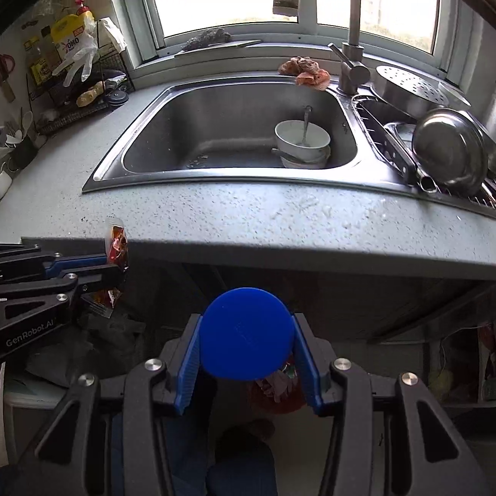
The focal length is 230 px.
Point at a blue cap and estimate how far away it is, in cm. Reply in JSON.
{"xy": [247, 329], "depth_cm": 10.1}
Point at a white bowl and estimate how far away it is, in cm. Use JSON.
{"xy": [289, 131], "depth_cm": 47.6}
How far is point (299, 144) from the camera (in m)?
0.48
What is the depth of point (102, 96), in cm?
42.4
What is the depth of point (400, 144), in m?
0.24
